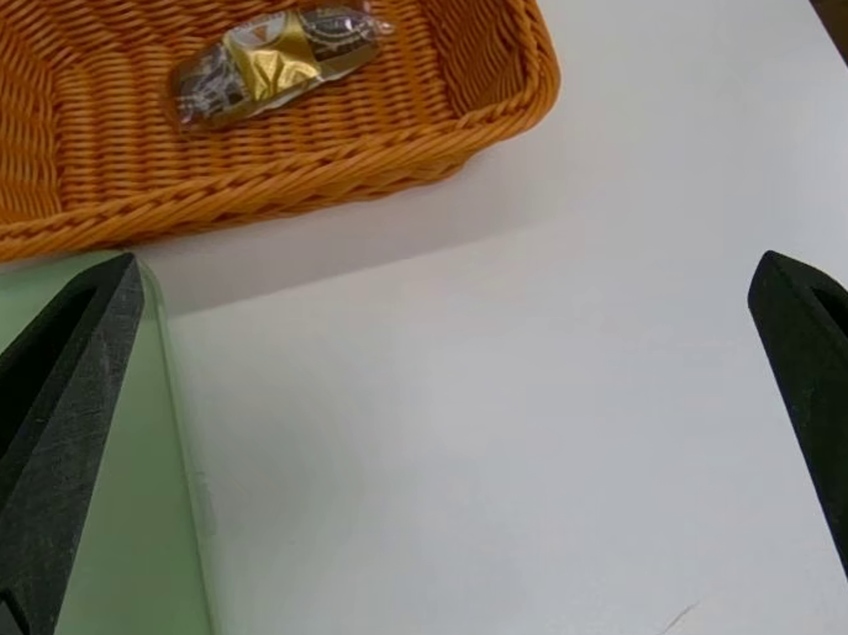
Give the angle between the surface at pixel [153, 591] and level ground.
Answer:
1°
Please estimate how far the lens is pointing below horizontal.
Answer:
68°
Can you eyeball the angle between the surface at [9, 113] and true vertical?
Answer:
19°
